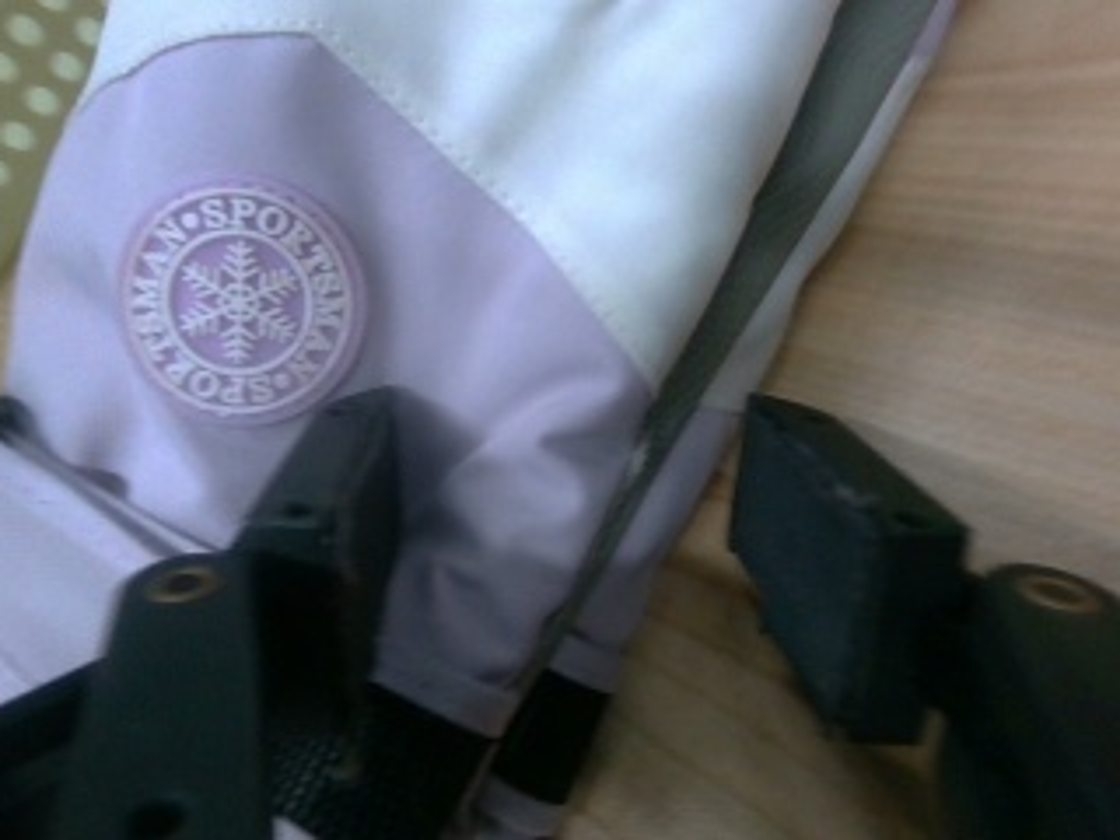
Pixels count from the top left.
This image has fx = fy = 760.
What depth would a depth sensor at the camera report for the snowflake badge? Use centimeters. about 10 cm
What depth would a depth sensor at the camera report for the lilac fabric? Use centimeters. about 10 cm
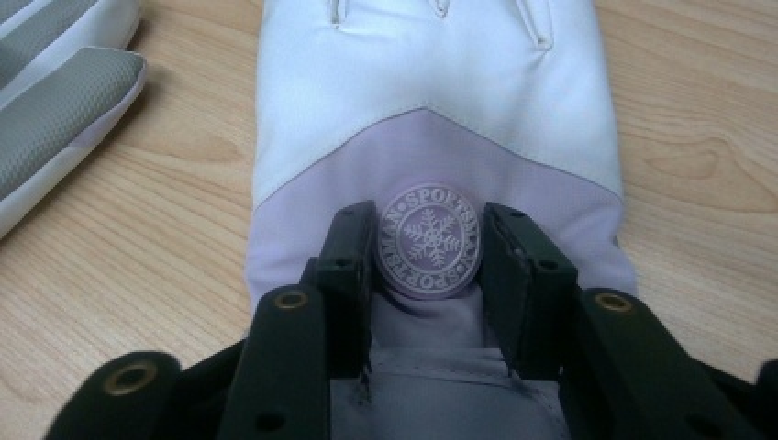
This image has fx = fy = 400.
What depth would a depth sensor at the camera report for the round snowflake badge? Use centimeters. about 9 cm
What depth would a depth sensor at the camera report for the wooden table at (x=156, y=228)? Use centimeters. about 14 cm
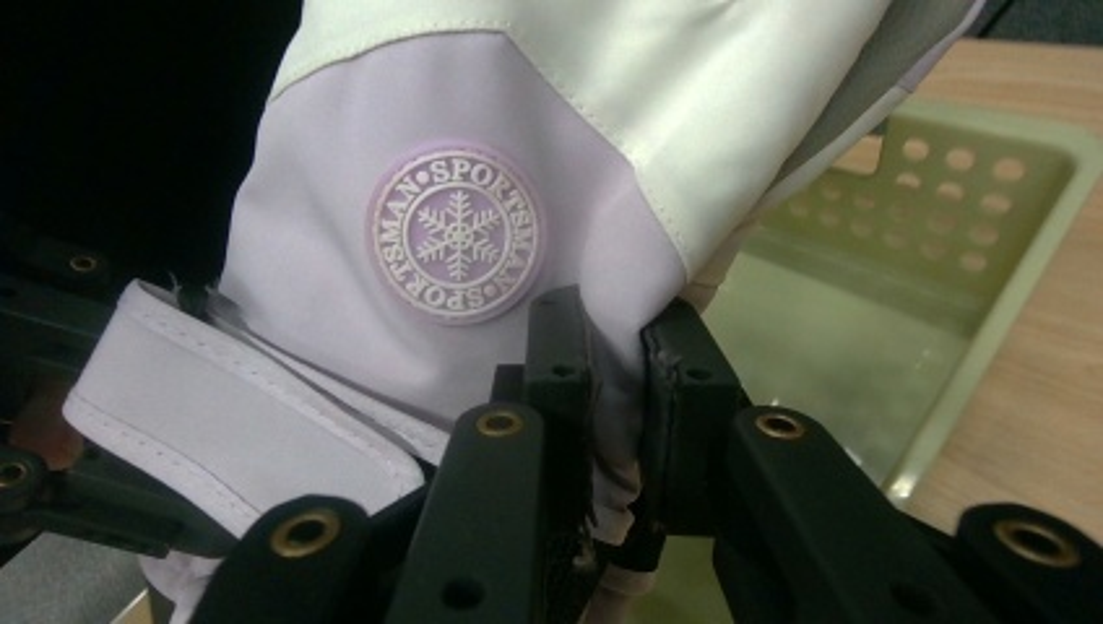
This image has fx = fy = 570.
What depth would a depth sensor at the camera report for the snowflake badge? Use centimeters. about 10 cm
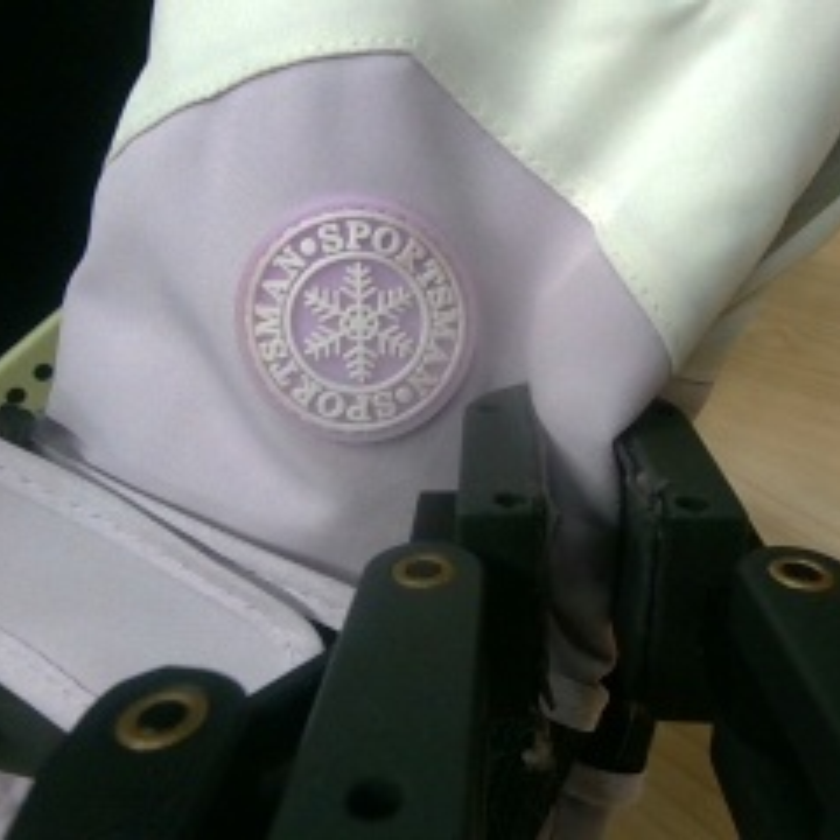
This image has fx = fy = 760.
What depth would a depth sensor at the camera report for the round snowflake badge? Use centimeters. about 10 cm
